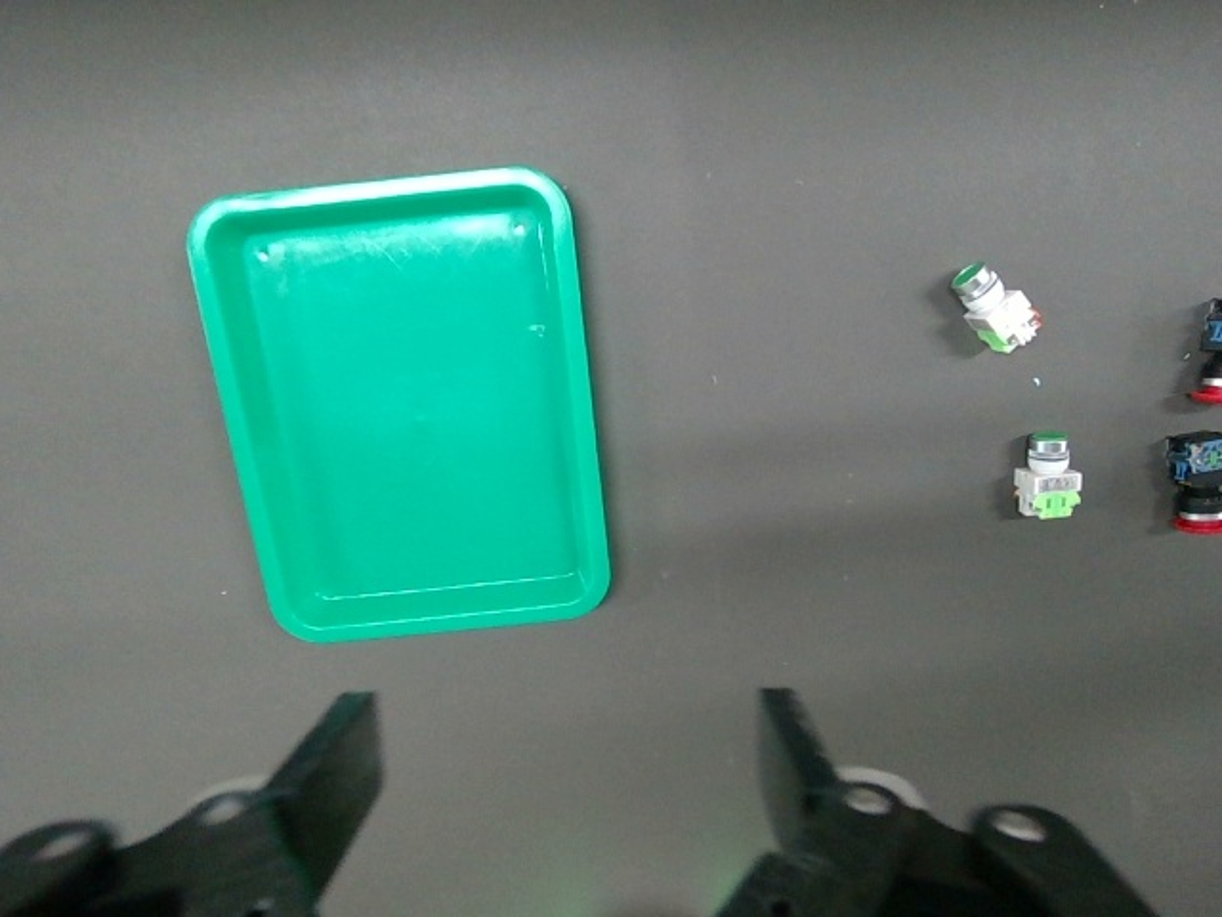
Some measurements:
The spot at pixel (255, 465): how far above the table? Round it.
approximately 0.03 meters
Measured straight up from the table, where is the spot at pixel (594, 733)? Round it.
approximately 0.00 meters
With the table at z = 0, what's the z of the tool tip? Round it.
approximately 0.41 meters
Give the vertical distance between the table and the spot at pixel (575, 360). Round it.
approximately 0.03 meters
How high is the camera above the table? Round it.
approximately 0.56 meters
